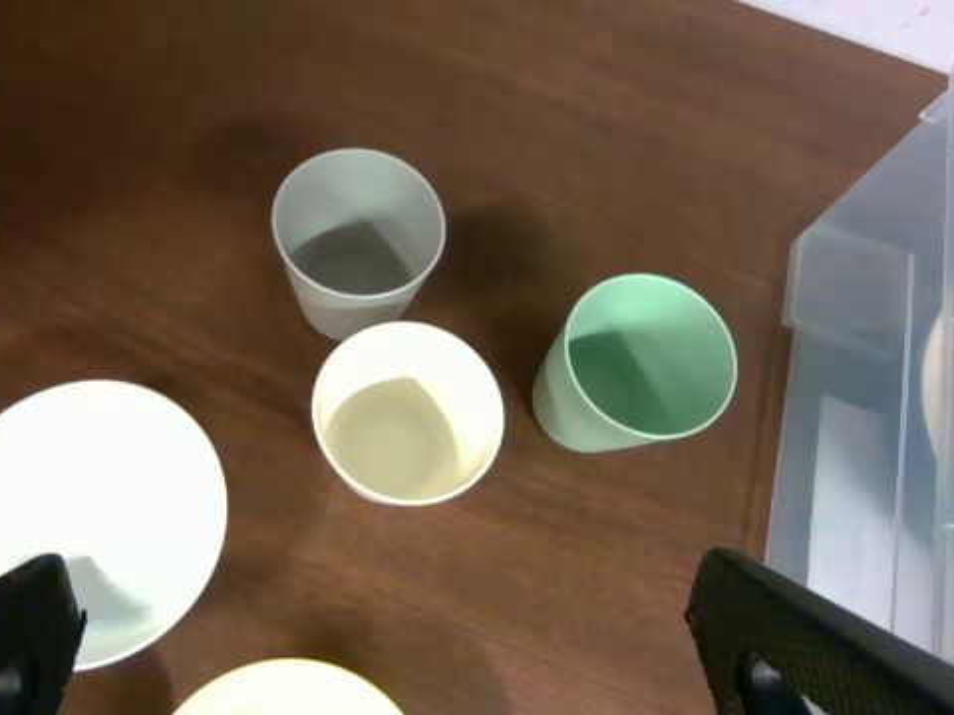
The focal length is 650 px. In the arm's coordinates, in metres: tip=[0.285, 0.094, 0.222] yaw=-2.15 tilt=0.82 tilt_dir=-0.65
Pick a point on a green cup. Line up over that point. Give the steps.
Green cup: at (638, 374)
Going straight down, the gripper lands at: (346, 597)
Error right in the image ~ 0.152 m
Error up in the image ~ 0.115 m
Image right, in the arm's axes = (cos(yaw), sin(yaw)) = (cos(-2.15), sin(-2.15)) = (-0.547, -0.837)
Image up, in the arm's axes = (-sin(yaw), cos(yaw)) = (0.837, -0.547)
Move = error right * image right + error up * image up = 0.152 * (-0.547, -0.837) + 0.115 * (0.837, -0.547) = (0.013, -0.190) m
New position = tip + move = (0.285, 0.094) + (0.013, -0.190) = (0.298, -0.096) m
Length of the move = sqrt(0.013**2 + (-0.190)**2) = 0.190 m
Lined up to begin with (within 0.02 m)? 0.190 >= 0.02, so no
